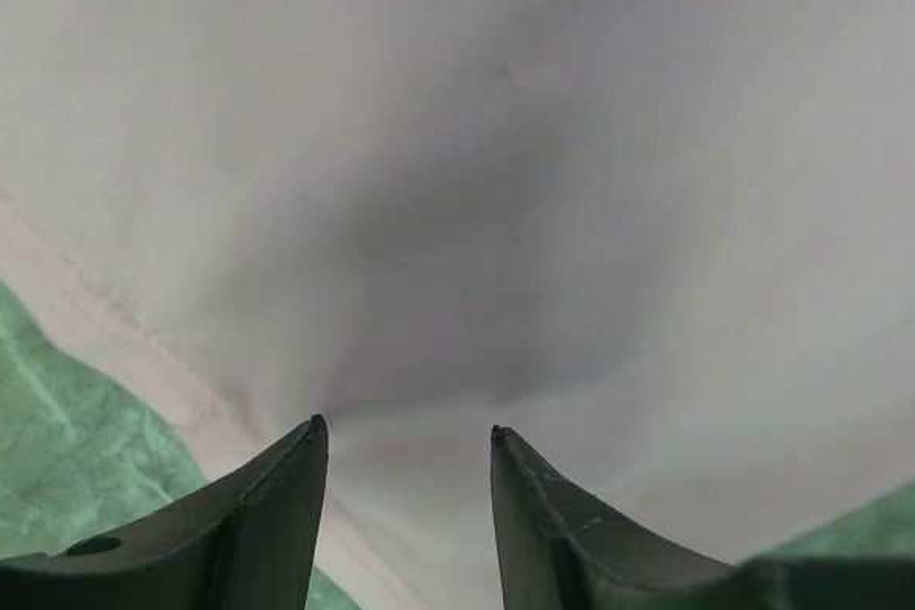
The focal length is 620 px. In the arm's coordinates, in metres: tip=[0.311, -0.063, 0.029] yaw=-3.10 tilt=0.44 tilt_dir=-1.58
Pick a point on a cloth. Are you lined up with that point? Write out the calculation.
Cloth: at (619, 225)
Going straight down, the gripper lands at: (408, 405)
Offset right in the picture ≈ 0.049 m
Offset up in the picture ≈ 0.049 m
Picture right, in the arm's axes = (cos(yaw), sin(yaw)) = (cos(-3.10), sin(-3.10)) = (-0.999, -0.042)
Picture up, in the arm's axes = (-sin(yaw), cos(yaw)) = (0.042, -0.999)
Move = offset right × picture right + offset up × picture up = 0.049 × (-0.999, -0.042) + 0.049 × (0.042, -0.999) = (-0.047, -0.051) m
Goal = tip + move = (0.311, -0.063) + (-0.047, -0.051) = (0.264, -0.114) m
Length of the move = √((-0.047)² + (-0.051)²) = 0.069 m
Lined up (within 0.02 m)? 0.069 ≥ 0.02, so no
